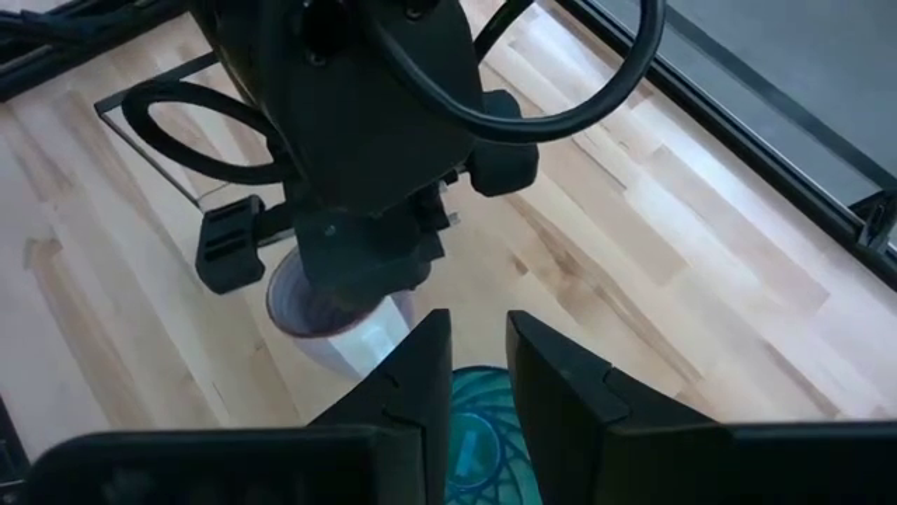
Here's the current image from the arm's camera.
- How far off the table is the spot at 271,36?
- 35.0 centimeters
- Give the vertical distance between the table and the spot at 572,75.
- 0.0 centimeters
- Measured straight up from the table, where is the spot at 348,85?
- 33.5 centimeters
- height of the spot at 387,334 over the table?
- 14.1 centimeters
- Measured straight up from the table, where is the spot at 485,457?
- 5.6 centimeters
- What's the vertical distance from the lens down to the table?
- 43.4 centimeters
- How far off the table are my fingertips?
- 32.6 centimeters
